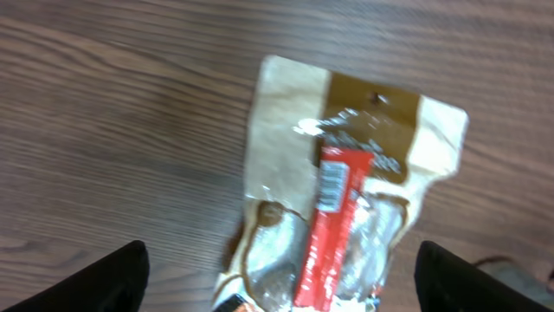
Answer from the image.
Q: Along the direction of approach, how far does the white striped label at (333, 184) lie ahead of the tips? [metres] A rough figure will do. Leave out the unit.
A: 0.08
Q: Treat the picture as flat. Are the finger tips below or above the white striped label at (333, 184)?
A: below
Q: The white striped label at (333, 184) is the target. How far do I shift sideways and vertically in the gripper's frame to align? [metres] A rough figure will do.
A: right by 0.04 / down by 0.02
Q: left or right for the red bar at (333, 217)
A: right
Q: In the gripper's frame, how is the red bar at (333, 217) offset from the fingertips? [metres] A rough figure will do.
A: right by 0.04 / down by 0.05 / forward by 0.08
